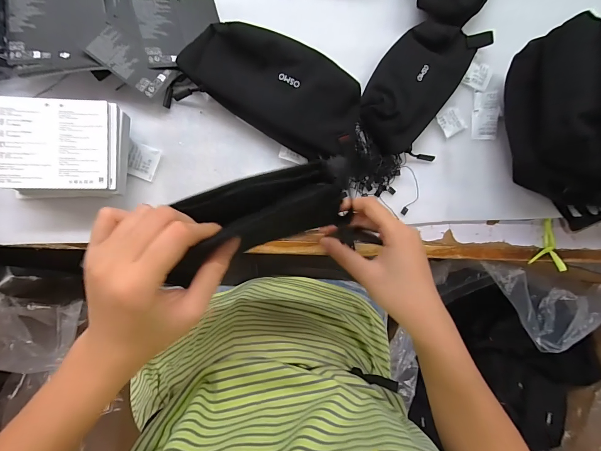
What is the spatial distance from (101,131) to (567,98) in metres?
0.498

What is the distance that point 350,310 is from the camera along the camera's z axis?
43.5cm

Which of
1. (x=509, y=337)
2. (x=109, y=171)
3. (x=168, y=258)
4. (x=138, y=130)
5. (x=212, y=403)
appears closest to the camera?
(x=168, y=258)

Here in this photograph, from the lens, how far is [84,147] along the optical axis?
315 millimetres

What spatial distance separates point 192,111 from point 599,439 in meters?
1.109

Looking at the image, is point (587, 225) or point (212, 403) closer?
point (212, 403)

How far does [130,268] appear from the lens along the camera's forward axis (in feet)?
0.581

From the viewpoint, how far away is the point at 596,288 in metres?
0.586

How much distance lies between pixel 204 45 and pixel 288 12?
0.141 meters

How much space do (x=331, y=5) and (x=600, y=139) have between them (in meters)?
0.363

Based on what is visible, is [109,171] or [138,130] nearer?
[109,171]

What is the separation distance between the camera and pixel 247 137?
15.16 inches

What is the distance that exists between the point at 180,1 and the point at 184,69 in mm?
95

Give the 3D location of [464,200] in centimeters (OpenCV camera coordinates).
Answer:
(23.7, -3.6, 43.8)

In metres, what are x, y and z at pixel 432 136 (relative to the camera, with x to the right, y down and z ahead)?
(0.184, -0.124, 0.421)

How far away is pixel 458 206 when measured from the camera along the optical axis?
434 mm

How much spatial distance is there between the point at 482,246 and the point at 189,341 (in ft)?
1.350

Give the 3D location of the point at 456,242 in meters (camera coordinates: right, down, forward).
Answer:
(0.220, 0.024, 0.428)

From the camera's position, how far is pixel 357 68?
410 millimetres

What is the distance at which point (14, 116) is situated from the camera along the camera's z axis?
303 millimetres

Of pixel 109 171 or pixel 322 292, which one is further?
pixel 322 292

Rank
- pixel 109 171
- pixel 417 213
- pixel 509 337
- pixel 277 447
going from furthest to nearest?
pixel 509 337 → pixel 417 213 → pixel 109 171 → pixel 277 447

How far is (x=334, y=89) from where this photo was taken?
34.0 cm
